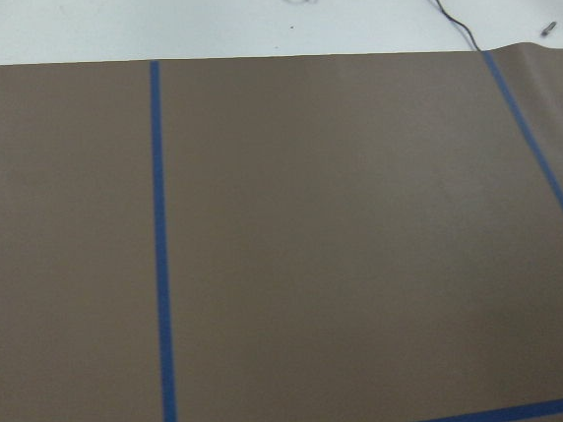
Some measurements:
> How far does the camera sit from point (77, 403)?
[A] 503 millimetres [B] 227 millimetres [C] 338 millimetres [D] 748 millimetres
C
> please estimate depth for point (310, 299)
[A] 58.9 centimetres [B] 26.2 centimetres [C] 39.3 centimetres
C
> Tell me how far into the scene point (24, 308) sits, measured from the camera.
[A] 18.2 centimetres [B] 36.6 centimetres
B
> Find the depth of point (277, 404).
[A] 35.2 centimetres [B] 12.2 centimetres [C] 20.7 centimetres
A
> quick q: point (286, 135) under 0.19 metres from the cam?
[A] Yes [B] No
B
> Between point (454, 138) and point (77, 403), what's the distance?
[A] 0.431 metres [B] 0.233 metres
A
